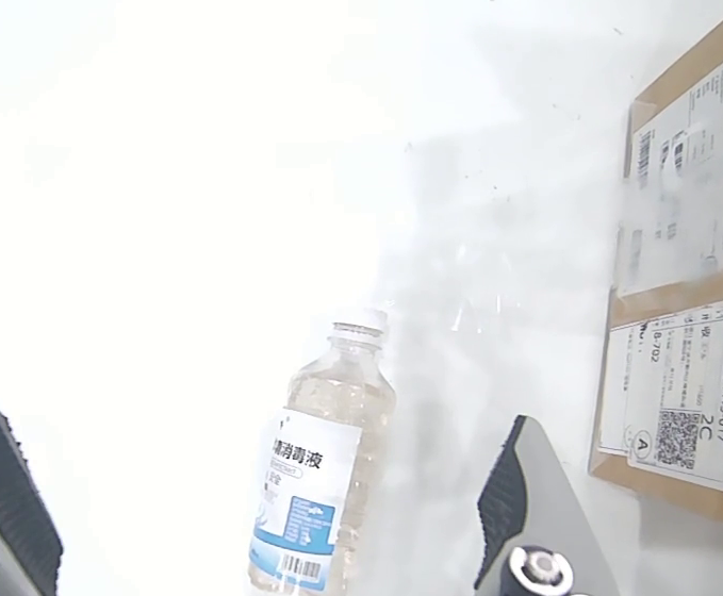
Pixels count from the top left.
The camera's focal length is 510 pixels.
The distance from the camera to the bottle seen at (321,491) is 254 millimetres.
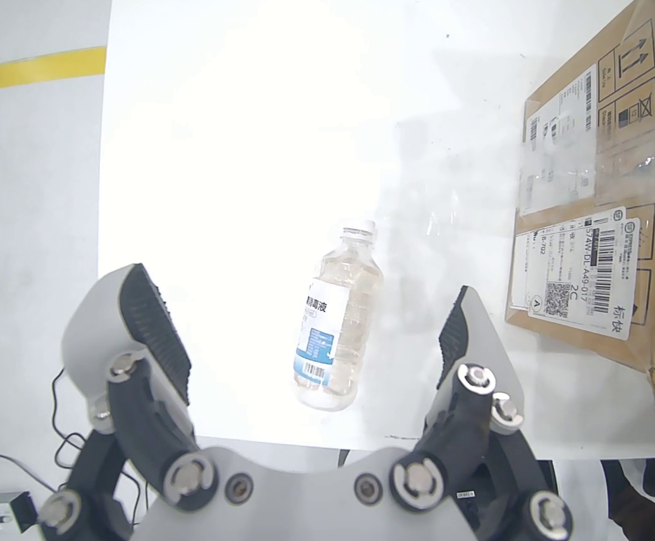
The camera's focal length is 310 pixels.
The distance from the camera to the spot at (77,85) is 958 millimetres.
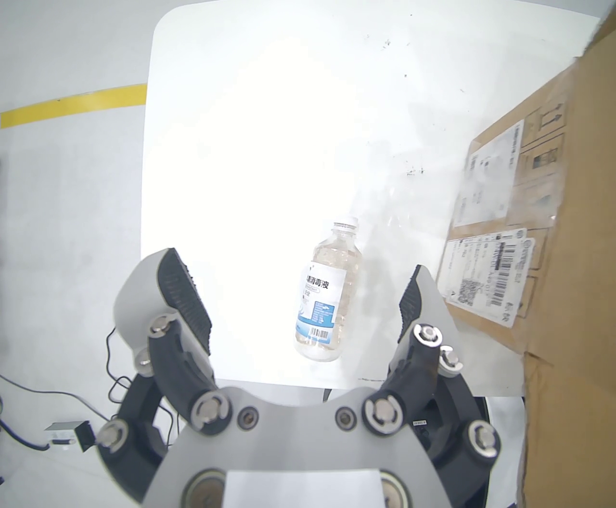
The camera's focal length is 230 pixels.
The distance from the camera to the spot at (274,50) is 337 millimetres.
